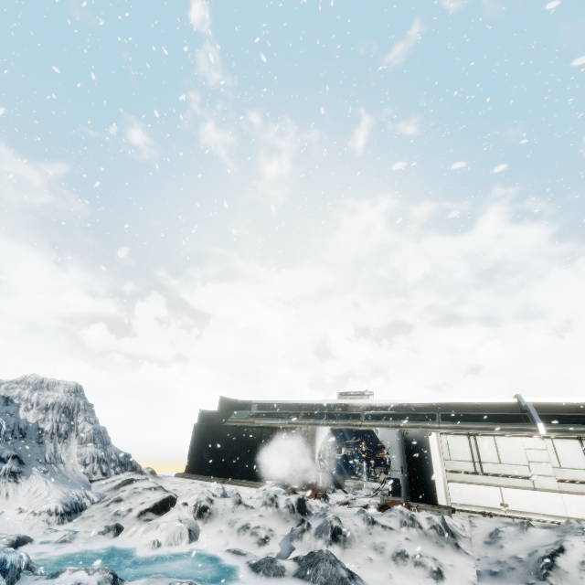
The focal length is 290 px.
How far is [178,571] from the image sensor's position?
8.02m

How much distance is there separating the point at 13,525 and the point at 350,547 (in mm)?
10892

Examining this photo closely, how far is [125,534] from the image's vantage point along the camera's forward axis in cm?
938

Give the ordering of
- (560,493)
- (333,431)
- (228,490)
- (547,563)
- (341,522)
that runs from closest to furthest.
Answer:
(547,563) → (341,522) → (560,493) → (228,490) → (333,431)

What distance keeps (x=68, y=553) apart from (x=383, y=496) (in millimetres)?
10893

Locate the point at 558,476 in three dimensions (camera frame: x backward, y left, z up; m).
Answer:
(-10.65, -9.67, -6.71)

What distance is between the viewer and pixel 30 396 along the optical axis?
53.9 ft

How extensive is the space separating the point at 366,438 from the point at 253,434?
8.98m

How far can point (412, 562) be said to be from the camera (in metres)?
7.85

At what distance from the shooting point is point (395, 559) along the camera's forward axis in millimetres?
8039

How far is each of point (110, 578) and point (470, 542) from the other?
10.2 metres

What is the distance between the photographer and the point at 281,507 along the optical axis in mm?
10766

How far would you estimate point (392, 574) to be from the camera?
7637mm

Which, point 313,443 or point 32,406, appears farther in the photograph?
point 32,406

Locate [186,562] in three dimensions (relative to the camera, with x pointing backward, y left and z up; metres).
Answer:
(-8.60, 3.13, -7.94)

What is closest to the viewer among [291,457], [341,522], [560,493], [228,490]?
[341,522]

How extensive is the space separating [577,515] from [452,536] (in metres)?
4.86

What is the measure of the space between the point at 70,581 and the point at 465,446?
1331 cm

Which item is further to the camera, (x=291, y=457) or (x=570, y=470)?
(x=291, y=457)

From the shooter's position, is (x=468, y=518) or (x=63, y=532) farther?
(x=468, y=518)

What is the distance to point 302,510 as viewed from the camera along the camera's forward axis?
10758 millimetres

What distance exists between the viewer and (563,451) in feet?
35.7

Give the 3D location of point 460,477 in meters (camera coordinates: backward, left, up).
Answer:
(-11.86, -6.80, -7.50)
